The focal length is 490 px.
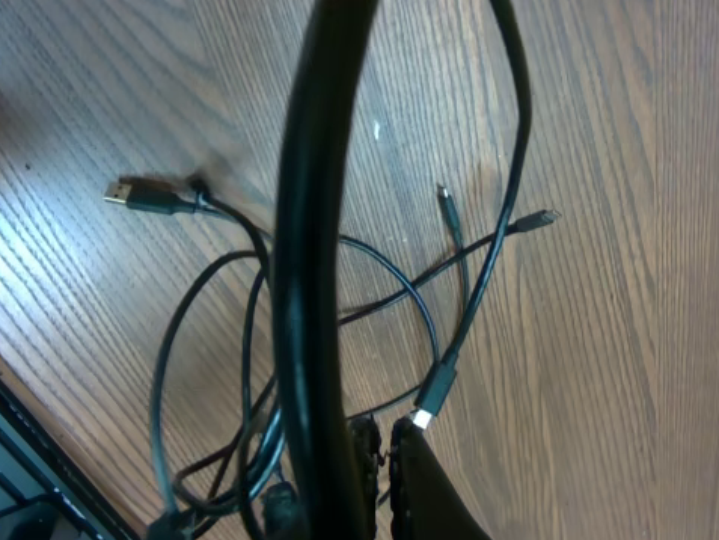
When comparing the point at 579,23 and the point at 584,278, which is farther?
the point at 584,278

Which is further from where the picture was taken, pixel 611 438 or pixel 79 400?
pixel 611 438

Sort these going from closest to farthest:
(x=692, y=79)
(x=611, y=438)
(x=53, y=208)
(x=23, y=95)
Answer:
(x=23, y=95) → (x=53, y=208) → (x=692, y=79) → (x=611, y=438)

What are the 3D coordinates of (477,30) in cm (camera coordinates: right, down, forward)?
(7.3, -14.8, 29.9)

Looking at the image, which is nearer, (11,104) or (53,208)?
(11,104)

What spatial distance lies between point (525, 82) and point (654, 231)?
17.9 centimetres

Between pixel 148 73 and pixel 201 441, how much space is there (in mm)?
265

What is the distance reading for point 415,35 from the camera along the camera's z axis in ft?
0.96

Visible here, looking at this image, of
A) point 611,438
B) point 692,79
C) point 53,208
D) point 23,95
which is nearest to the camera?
point 23,95

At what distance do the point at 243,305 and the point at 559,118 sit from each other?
0.26 meters

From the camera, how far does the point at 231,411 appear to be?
38.0 centimetres

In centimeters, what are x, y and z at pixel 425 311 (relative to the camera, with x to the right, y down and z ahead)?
(5.2, 3.2, 37.5)

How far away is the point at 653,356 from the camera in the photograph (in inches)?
17.81

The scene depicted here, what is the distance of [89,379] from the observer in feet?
1.13

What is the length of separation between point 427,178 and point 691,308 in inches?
11.75

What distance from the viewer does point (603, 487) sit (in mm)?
523

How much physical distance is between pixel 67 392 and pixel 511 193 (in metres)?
0.34

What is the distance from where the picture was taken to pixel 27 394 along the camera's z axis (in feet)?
1.12

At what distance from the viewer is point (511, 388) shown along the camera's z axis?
43.1 cm

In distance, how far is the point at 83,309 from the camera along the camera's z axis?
32.4cm

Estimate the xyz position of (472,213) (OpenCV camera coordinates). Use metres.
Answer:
(0.082, -0.041, 0.350)

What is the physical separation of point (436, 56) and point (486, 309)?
0.19m

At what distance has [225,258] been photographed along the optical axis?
32.8 cm
